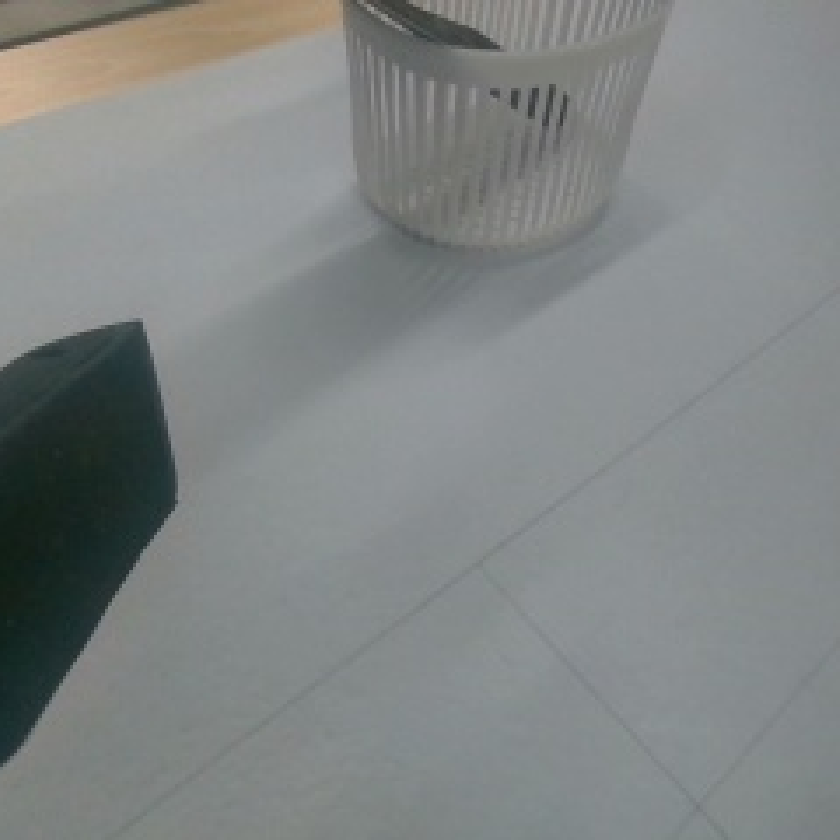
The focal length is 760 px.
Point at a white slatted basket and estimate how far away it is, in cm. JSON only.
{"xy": [488, 131], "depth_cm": 27.3}
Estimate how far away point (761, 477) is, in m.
0.274
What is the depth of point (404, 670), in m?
0.218
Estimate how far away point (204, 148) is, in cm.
35.1
